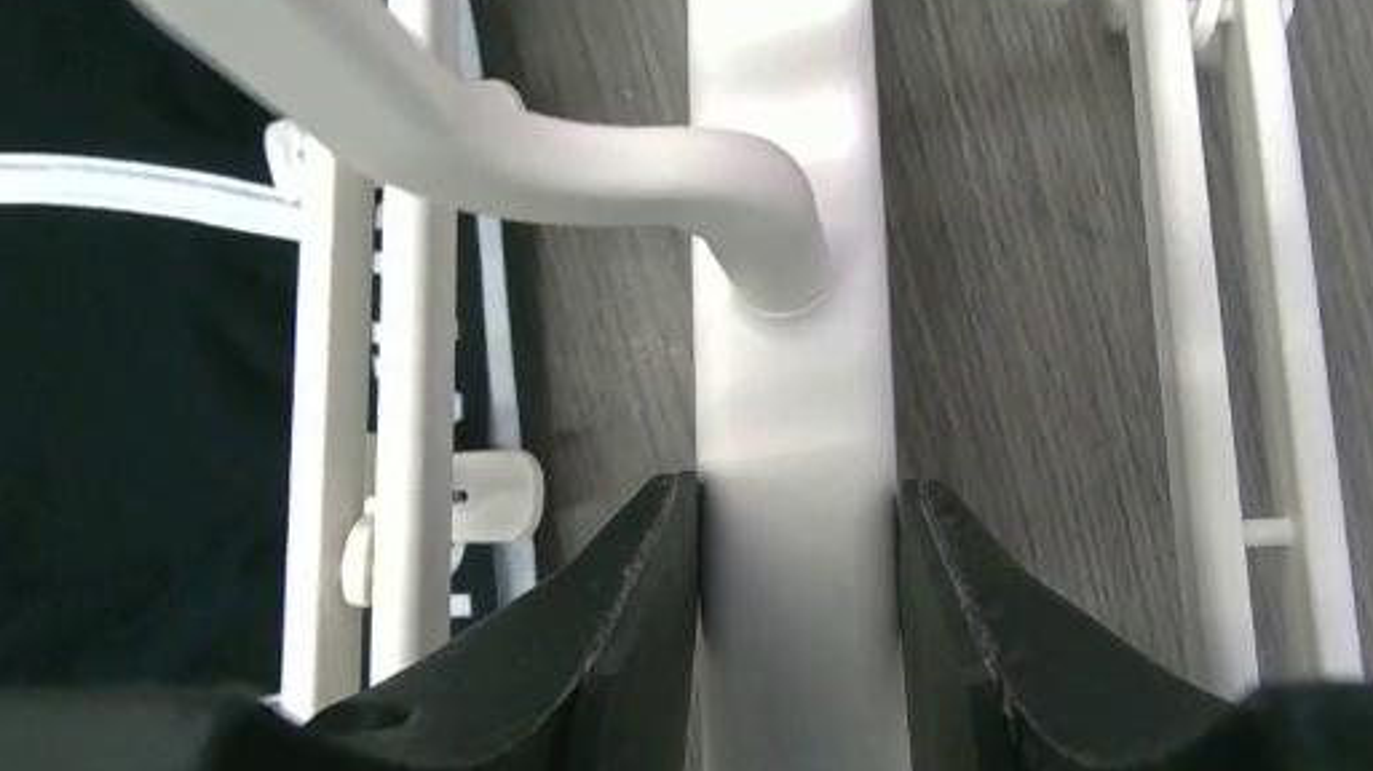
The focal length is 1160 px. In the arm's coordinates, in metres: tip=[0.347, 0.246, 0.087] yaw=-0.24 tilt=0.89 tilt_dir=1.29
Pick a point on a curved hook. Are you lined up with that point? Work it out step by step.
Curved hook: at (314, 4)
Where the gripper would land if lowered vertically: (794, 505)
Error right in the picture ≈ -0.032 m
Error up in the picture ≈ 0.039 m
Picture right, in the arm's axes = (cos(yaw), sin(yaw)) = (cos(-0.24), sin(-0.24)) = (0.971, -0.238)
Picture up, in the arm's axes = (-sin(yaw), cos(yaw)) = (0.238, 0.971)
Move = error right × picture right + error up × picture up = -0.032 × (0.971, -0.238) + 0.039 × (0.238, 0.971) = (-0.022, 0.045) m
New position = tip + move = (0.347, 0.246) + (-0.022, 0.045) = (0.325, 0.291) m
Distance to move = √((-0.022)² + 0.045²) = 0.050 m
Lined up (within 0.02 m)? 0.050 ≥ 0.02, so no
